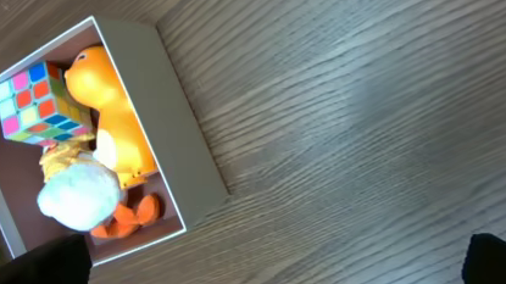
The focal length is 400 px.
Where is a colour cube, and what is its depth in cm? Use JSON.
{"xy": [45, 118], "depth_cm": 36.2}
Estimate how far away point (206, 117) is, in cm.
40.1
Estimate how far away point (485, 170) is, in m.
0.332
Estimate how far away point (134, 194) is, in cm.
42.6
